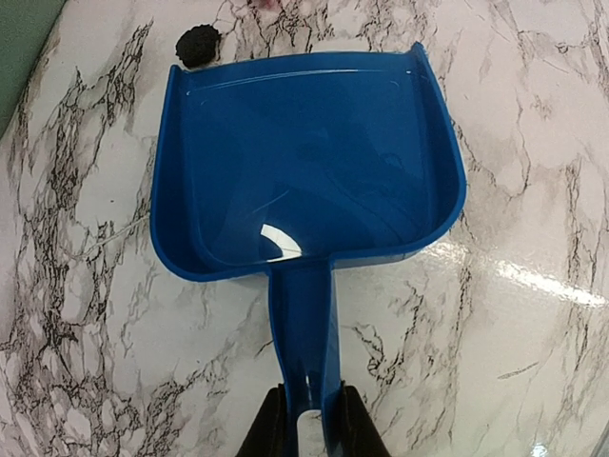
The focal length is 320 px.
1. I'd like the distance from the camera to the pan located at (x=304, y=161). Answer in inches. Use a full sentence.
Looking through the camera, the pan located at (x=304, y=161) is about 5.3 inches away.
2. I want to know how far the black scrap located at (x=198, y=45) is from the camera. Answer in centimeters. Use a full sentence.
The camera sees the black scrap located at (x=198, y=45) at a depth of 13.8 centimeters.
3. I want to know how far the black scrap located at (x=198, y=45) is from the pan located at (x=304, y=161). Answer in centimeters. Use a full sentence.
The estimated distance from the pan located at (x=304, y=161) to the black scrap located at (x=198, y=45) is 8.5 centimeters.
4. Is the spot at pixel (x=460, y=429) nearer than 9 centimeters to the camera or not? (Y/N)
N.
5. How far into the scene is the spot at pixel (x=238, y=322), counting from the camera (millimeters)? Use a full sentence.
Relative to the camera, the spot at pixel (x=238, y=322) sits at a depth of 145 millimeters.
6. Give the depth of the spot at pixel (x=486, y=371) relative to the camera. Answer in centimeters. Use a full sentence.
Looking through the camera, the spot at pixel (x=486, y=371) is about 14.2 centimeters away.
